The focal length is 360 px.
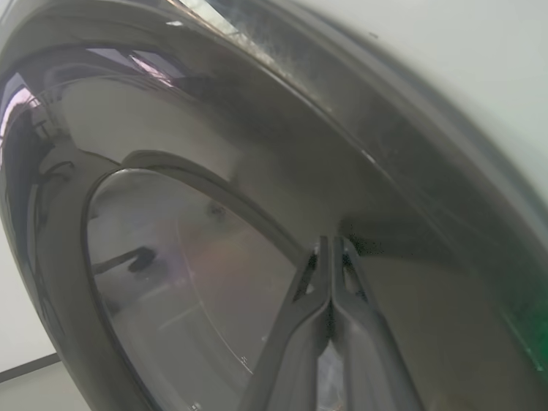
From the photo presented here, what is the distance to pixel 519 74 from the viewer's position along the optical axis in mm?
110

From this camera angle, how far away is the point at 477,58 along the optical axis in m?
0.12

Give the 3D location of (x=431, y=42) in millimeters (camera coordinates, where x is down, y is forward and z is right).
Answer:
(-59, 125, 56)

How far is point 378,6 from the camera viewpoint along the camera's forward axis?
0.13m

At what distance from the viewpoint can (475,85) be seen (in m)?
0.12

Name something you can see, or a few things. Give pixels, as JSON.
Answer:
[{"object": "door", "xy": [202, 145]}]

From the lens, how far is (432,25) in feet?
0.40

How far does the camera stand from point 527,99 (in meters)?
0.11

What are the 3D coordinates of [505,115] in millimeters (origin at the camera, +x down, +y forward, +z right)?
(-32, 118, 81)

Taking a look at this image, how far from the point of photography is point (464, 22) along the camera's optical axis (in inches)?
4.48

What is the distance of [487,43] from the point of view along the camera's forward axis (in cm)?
11.2
